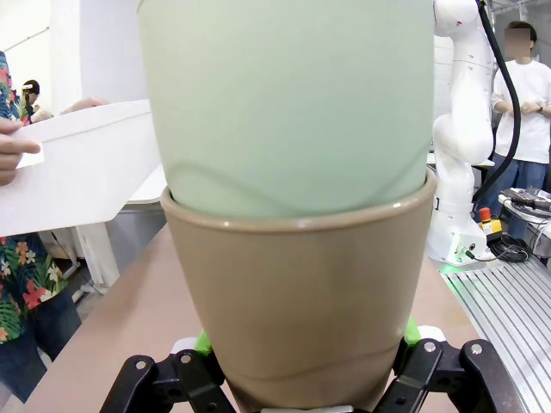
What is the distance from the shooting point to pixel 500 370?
6.8cm

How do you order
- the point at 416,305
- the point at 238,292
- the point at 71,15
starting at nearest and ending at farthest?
the point at 238,292
the point at 416,305
the point at 71,15

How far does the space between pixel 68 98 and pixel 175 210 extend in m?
2.052

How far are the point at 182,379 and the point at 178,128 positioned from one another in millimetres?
74

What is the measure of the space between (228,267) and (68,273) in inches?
106.66

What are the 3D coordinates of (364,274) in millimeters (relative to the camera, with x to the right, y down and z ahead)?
(20, 14, 68)

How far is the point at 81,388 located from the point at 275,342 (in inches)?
15.12

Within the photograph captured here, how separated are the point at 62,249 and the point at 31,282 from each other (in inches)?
84.15

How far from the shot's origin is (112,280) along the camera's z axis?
203.0cm

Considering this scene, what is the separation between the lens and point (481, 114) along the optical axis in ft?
2.030

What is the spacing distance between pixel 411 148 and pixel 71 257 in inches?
111.19

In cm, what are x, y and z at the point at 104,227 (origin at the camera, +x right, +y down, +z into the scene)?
(-115.3, 10.5, 187.9)

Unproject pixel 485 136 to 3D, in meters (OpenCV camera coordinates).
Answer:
(0.498, -0.180, 0.610)

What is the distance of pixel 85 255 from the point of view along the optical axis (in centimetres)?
197.2

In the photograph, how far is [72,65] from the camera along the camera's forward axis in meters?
1.462

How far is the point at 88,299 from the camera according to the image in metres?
1.903

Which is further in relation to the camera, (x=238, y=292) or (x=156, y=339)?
(x=156, y=339)

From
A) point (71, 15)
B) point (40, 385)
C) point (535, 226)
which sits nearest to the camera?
point (40, 385)

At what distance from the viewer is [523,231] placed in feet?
2.964

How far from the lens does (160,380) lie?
8.5 cm

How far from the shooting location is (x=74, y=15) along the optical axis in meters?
1.340

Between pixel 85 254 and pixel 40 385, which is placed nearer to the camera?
pixel 40 385

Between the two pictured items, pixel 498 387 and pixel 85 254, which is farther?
pixel 85 254
